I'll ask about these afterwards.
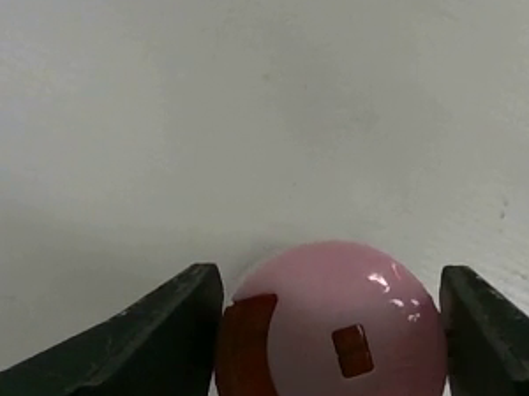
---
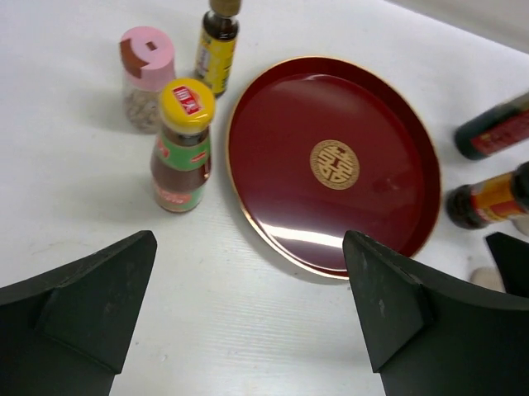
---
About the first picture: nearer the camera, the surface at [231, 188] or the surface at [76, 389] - the surface at [76, 389]
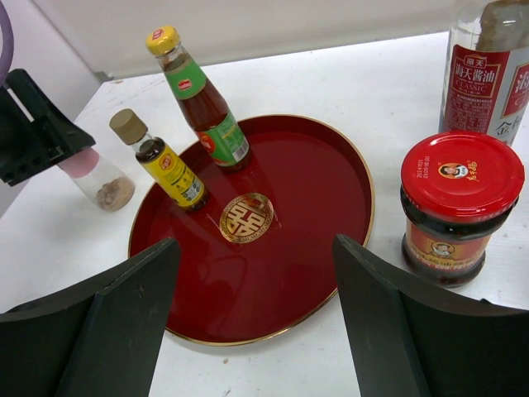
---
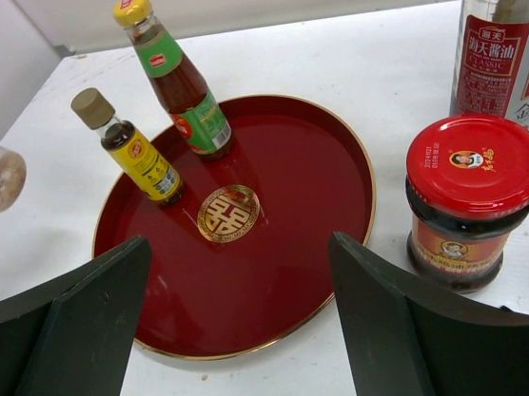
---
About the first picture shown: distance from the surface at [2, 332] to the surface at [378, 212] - 13.8 centimeters
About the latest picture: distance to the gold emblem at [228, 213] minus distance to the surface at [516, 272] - 10.8 centimeters
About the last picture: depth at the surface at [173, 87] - 35.7 centimeters
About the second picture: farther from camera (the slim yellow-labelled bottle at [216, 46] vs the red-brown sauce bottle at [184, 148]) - the slim yellow-labelled bottle
